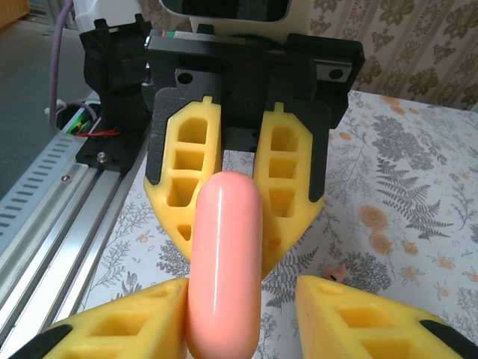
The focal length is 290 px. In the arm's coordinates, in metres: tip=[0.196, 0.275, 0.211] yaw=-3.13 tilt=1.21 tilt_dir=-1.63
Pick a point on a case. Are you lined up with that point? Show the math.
Case: at (224, 262)
Where the gripper would land if lowered straight down: (244, 290)
Offset right in the picture ≈ -0.009 m
Offset up in the picture ≈ 0.000 m
Picture right, in the arm's axes = (cos(yaw), sin(yaw)) = (cos(-3.13), sin(-3.13)) = (-1.000, -0.012)
Picture up, in the arm's axes = (-sin(yaw), cos(yaw)) = (0.012, -1.000)
Move = offset right × picture right + offset up × picture up = -0.009 × (-1.000, -0.012) + 0.000 × (0.012, -1.000) = (0.009, 0.000) m
New position = tip + move = (0.196, 0.275) + (0.009, 0.000) = (0.205, 0.275) m
Distance to move = √(0.009² + 0.000²) = 0.009 m
Lined up (within 0.02 m)? 0.009 < 0.02, so yes
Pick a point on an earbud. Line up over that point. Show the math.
Earbud: at (334, 270)
Where the gripper would land if lowered straight down: (244, 290)
Offset right in the picture ≈ 0.139 m
Offset up in the picture ≈ 0.113 m
Picture right, in the arm's axes = (cos(yaw), sin(yaw)) = (cos(-3.13), sin(-3.13)) = (-1.000, -0.012)
Picture up, in the arm's axes = (-sin(yaw), cos(yaw)) = (0.012, -1.000)
Move = offset right × picture right + offset up × picture up = 0.139 × (-1.000, -0.012) + 0.113 × (0.012, -1.000) = (-0.138, -0.115) m
New position = tip + move = (0.196, 0.275) + (-0.138, -0.115) = (0.058, 0.160) m
Distance to move = √((-0.138)² + (-0.115)²) = 0.180 m
Lined up already (within 0.02 m)? 0.180 ≥ 0.02, so no
